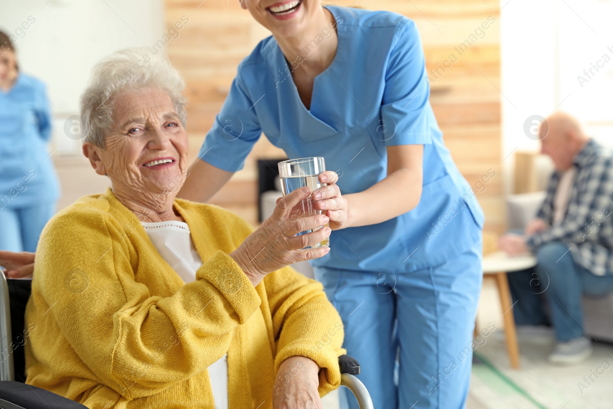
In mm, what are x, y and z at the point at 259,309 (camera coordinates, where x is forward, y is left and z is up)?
(1196, 105, -236)

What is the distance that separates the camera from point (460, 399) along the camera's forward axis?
4.20ft

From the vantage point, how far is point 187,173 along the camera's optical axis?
55.7 inches

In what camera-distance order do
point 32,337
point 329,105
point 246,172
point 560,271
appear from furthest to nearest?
point 246,172
point 560,271
point 329,105
point 32,337

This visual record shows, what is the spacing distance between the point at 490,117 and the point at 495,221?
2.57ft

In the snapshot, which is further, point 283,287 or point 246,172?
point 246,172

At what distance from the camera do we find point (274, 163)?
392cm

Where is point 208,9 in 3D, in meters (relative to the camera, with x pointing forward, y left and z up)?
(3.72, 0.68, 1.37)

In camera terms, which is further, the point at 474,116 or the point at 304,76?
the point at 474,116

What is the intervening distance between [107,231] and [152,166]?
6.9 inches

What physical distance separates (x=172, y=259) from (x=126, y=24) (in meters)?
2.97

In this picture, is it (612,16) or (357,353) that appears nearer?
(357,353)

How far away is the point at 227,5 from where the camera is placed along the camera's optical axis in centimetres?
371

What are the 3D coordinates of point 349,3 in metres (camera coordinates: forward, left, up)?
(3.73, -0.30, 1.41)

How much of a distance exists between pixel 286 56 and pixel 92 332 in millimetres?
736

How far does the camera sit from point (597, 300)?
2.78 meters

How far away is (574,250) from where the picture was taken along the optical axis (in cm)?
275

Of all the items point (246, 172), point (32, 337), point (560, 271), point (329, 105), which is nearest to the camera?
point (32, 337)

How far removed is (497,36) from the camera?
12.8 ft

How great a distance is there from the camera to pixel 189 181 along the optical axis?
55.7 inches

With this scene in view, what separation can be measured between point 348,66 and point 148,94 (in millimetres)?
448

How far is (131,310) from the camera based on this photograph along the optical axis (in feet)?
3.04

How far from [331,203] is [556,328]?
7.79ft
